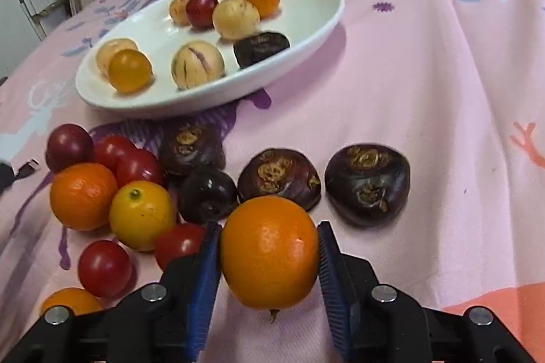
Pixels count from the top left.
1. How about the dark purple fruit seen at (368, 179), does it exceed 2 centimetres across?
Yes.
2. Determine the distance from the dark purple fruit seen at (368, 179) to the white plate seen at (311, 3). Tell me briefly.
Somewhere around 21.9 centimetres.
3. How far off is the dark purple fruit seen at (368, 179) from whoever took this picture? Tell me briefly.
About 14.5 centimetres.
